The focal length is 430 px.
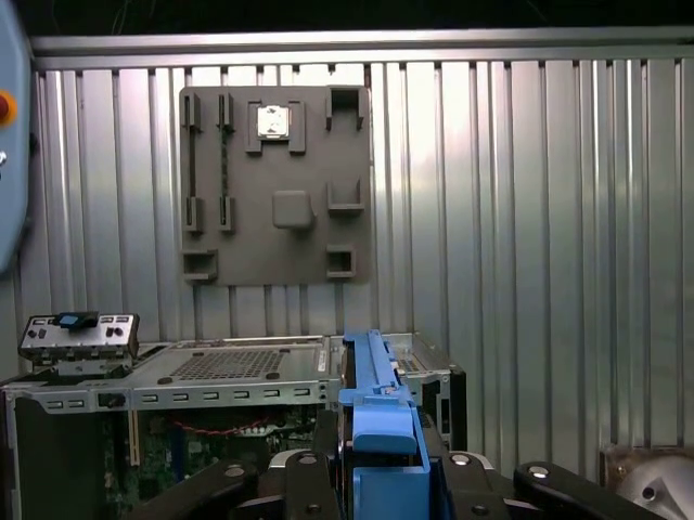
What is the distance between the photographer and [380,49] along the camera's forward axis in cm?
47.7

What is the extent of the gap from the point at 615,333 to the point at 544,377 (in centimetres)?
9.8

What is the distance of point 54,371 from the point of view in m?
0.35

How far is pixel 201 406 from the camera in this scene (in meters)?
0.31

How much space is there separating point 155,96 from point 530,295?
1.556 feet

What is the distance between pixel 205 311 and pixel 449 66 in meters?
0.39

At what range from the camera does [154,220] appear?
1.549 ft

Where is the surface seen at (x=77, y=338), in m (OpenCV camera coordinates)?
(-0.216, 0.057, 0.343)

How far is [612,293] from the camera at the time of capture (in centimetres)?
49.2

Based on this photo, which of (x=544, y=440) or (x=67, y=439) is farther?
(x=544, y=440)

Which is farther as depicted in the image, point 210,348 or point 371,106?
point 371,106

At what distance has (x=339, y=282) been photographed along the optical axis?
0.48 meters

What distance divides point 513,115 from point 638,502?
452 mm

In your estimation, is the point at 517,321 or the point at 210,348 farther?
the point at 517,321

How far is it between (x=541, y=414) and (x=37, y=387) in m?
0.49

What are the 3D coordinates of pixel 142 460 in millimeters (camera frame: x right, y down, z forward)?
(-219, 209, 460)

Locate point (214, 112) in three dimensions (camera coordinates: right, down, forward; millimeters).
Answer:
(-140, -167, 458)

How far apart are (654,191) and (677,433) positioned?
0.938ft

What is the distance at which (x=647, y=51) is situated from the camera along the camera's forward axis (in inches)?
19.21

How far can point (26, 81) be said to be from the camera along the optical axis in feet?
1.42

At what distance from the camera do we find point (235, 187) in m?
0.46
